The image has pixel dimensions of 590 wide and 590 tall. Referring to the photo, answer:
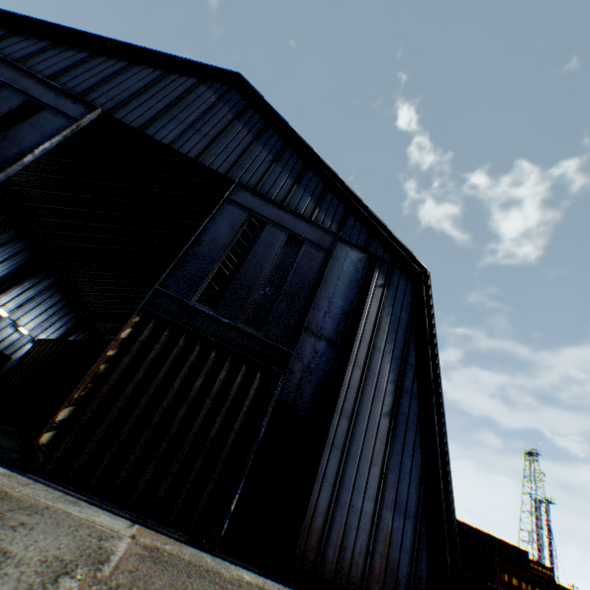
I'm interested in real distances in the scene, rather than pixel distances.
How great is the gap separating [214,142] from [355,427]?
40.1 ft

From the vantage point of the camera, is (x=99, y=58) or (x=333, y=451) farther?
(x=99, y=58)

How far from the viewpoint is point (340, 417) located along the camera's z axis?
9526 mm

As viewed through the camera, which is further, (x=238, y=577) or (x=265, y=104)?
(x=265, y=104)

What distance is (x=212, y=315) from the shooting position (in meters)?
9.62

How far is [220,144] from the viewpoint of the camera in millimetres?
13326

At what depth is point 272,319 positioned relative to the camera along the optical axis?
33.3ft

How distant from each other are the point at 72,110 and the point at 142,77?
3.76 m

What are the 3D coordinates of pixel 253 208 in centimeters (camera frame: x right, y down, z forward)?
(-154, -330, 1203)

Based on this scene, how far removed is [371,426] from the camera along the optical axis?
969 cm

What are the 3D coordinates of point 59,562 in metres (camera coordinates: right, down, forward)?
(-2.58, 2.94, 3.57)

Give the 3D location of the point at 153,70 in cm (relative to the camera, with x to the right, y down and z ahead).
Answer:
(-630, -1007, 1420)

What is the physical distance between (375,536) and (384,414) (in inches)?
123

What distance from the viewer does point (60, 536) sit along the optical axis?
4.27 m

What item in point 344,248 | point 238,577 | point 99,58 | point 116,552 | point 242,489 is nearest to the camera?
point 116,552

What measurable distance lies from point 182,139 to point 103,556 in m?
13.1

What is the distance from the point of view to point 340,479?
8742 millimetres

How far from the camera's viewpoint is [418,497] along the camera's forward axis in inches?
360

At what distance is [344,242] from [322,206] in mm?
1924

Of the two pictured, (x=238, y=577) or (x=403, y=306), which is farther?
(x=403, y=306)

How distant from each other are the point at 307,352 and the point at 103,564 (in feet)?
22.7

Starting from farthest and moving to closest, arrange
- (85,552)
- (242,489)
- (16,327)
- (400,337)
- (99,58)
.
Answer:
(16,327) → (99,58) → (400,337) → (242,489) → (85,552)

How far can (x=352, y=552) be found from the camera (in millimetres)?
8054
